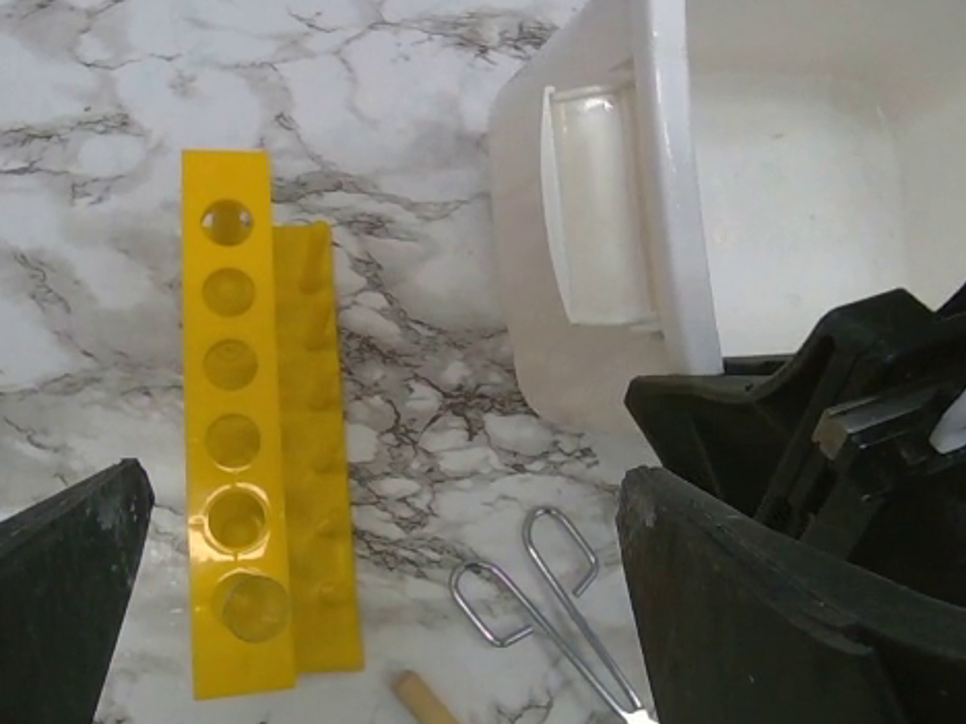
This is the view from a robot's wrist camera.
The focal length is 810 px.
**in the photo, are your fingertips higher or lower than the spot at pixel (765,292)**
lower

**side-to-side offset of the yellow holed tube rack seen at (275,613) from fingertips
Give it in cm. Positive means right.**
-5.0

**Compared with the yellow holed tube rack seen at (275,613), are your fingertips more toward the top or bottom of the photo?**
top

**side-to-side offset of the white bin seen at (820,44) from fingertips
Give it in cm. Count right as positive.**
22.5

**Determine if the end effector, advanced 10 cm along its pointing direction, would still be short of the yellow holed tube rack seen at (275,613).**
no

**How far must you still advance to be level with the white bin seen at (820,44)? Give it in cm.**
34.2

